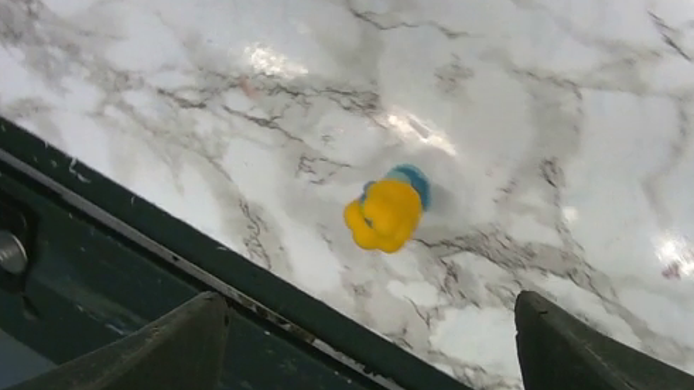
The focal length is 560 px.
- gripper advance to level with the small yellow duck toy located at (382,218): 3 inches
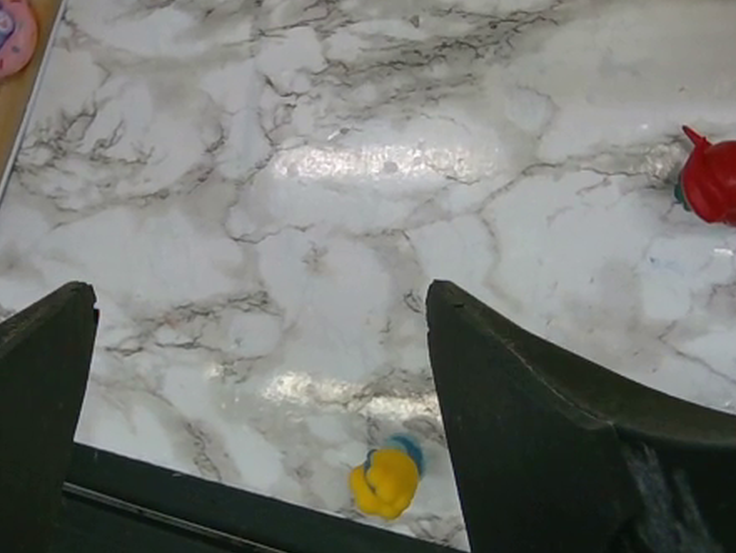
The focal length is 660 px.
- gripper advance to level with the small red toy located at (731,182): 4 inches
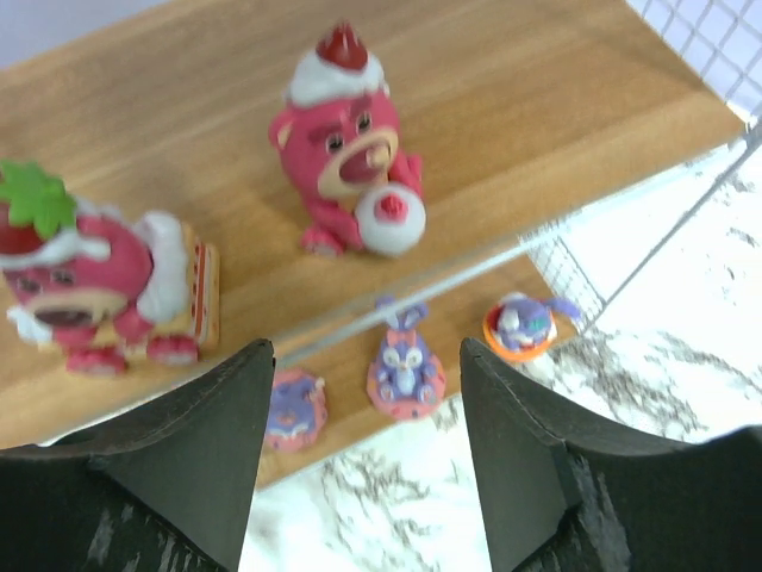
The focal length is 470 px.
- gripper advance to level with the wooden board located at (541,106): 3 inches
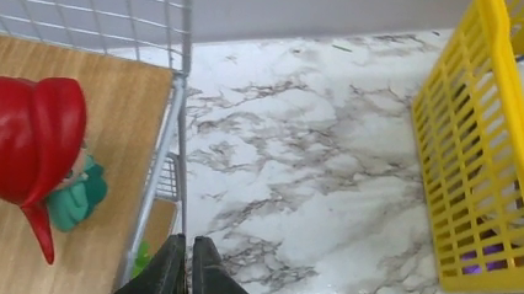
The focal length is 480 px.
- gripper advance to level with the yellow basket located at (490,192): 8 inches
